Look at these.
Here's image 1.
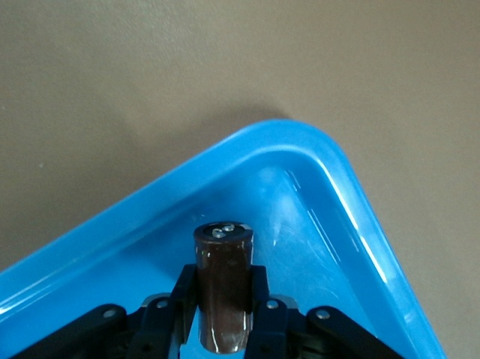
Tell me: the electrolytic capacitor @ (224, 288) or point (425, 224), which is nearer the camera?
Of the electrolytic capacitor @ (224, 288) and point (425, 224), the one in front from the camera's view is the electrolytic capacitor @ (224, 288).
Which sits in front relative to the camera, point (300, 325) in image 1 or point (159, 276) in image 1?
Of point (300, 325) in image 1 and point (159, 276) in image 1, the lower depth value goes to point (300, 325) in image 1.
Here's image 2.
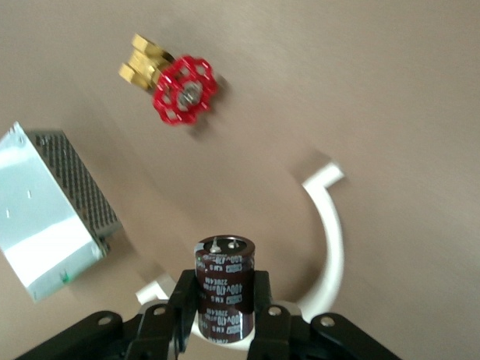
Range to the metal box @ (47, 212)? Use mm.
The distance from the camera to the metal box @ (47, 212) comes out to 254 mm.
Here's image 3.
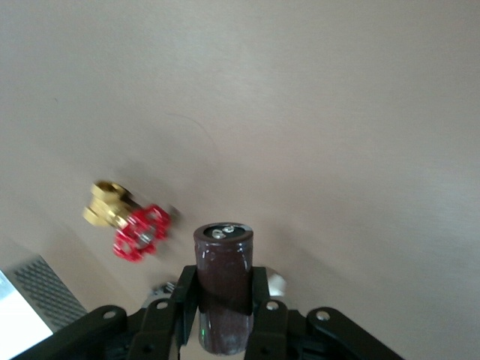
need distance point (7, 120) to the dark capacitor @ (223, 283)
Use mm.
From point (7, 120) to the dark capacitor @ (223, 283) it is 285 mm.
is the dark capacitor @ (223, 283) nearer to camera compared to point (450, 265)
yes
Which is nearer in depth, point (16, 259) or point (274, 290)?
Looking at point (16, 259) and point (274, 290), the camera sits closer to point (274, 290).
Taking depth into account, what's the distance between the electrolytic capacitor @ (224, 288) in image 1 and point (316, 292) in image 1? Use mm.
From the electrolytic capacitor @ (224, 288) in image 1 to point (316, 292) in image 1 it is 68 mm.
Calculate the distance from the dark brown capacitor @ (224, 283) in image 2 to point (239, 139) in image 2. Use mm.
The distance from the dark brown capacitor @ (224, 283) in image 2 to point (239, 139) in image 2 is 127 mm.
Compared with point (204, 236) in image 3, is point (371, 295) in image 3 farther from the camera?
yes
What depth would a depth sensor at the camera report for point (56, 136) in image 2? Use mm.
The distance from the camera to point (56, 136) in image 2 comes out to 275 mm.
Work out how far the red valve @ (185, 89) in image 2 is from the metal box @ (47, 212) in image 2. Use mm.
The straight-line distance between the red valve @ (185, 89) in image 2 and the metal box @ (47, 212) in image 2 is 161 mm.
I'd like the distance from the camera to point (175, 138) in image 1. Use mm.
The range from the camera to point (175, 138) in image 1 is 154 mm.
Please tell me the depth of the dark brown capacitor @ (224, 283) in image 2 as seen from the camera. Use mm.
The dark brown capacitor @ (224, 283) in image 2 has a depth from the camera of 139 mm.
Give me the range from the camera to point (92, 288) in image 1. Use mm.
Point (92, 288) in image 1 lies at roughly 163 mm from the camera.
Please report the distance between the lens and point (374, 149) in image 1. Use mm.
The image puts point (374, 149) in image 1 at a depth of 164 mm.
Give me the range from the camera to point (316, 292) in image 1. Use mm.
The scene depth at point (316, 292) in image 1 is 177 mm.
